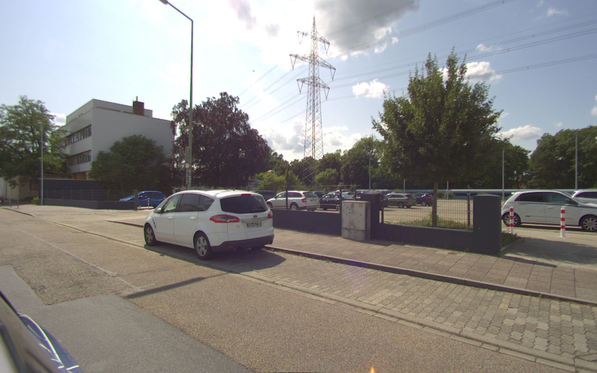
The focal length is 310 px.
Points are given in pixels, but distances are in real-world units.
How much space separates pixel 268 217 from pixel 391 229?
3373mm

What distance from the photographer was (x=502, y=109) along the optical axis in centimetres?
986

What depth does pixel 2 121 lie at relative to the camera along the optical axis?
43923 mm

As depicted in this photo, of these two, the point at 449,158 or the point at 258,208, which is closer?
the point at 258,208

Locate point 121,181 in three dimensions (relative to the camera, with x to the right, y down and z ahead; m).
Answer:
(-24.02, -0.45, 43.11)

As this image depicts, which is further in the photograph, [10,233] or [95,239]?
[10,233]

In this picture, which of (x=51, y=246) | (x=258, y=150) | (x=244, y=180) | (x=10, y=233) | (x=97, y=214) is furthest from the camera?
(x=244, y=180)

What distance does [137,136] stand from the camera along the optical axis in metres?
44.6

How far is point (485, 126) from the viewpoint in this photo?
938 centimetres

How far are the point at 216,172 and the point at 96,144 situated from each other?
16118 mm

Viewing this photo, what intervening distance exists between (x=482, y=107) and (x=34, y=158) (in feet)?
171

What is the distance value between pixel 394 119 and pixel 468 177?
3285mm

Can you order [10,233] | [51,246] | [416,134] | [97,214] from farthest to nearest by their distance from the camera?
[97,214] > [10,233] > [416,134] > [51,246]

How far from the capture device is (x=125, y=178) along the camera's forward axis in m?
40.3

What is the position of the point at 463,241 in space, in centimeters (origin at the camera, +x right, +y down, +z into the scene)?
(392, 126, 717)

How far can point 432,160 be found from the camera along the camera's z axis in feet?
35.3

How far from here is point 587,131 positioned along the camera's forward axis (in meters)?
78.9

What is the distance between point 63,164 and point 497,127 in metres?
51.7

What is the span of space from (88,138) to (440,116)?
46.2 meters

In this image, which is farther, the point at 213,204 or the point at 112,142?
the point at 112,142

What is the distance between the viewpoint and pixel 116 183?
140ft

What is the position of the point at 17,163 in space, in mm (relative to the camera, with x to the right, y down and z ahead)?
(-36695, -2849, 41176)

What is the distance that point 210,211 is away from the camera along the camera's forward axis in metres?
7.09
